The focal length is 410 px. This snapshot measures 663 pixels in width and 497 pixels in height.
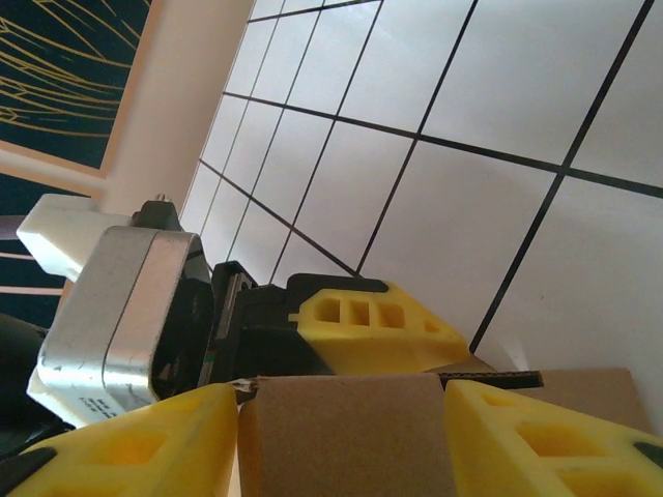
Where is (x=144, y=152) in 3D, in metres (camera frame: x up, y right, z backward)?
(0.152, -0.284, -0.619)

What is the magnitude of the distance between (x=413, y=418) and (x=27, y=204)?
2.192ft

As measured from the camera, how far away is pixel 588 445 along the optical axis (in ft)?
0.21

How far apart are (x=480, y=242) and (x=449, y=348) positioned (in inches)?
3.45

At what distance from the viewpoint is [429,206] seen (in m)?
0.24

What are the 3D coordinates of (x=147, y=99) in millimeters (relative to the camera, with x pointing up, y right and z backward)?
(224, -269, -595)

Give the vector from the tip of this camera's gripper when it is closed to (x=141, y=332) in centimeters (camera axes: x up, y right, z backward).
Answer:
(1.5, -4.9, -0.7)

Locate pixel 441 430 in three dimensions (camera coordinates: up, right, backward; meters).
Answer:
(-0.037, 0.023, -0.086)

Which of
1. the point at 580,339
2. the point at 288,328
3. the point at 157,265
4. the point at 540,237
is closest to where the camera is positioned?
the point at 157,265

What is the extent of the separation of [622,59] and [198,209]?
1.605ft

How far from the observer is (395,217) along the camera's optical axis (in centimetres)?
26.5

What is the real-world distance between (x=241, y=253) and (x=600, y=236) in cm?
32.8

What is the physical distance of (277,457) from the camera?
0.08 metres

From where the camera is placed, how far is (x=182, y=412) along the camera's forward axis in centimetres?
7.6

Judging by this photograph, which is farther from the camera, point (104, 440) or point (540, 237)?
point (540, 237)

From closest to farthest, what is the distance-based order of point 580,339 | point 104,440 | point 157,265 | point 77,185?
1. point 104,440
2. point 157,265
3. point 580,339
4. point 77,185

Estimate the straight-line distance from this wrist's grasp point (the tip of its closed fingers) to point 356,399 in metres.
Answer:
0.006

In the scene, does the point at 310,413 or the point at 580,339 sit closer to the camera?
the point at 310,413

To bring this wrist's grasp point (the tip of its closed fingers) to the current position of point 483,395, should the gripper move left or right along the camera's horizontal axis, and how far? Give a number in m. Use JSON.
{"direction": "right", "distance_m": 0.028}

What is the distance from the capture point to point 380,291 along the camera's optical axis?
16.0 cm

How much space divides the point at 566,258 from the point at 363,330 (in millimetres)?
101

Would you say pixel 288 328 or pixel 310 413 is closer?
pixel 310 413

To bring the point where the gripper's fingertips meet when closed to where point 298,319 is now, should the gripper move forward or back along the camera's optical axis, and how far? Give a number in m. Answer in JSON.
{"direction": "forward", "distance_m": 0.057}

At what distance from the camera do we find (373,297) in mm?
157

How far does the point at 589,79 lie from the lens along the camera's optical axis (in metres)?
0.19

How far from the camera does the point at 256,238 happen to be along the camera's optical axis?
40.8 cm

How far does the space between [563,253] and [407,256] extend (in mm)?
90
